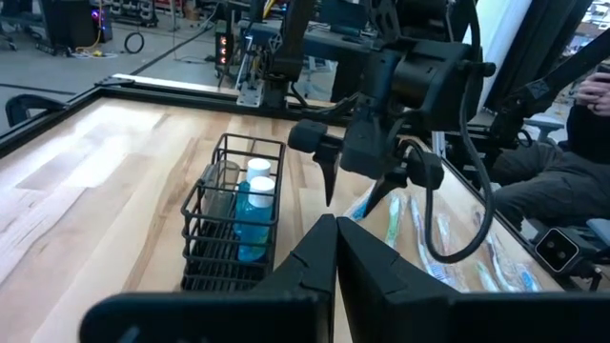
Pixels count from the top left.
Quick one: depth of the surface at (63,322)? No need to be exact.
24 cm

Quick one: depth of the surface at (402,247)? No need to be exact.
39 cm

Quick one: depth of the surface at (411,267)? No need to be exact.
7 cm

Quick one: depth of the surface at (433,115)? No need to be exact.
27 cm

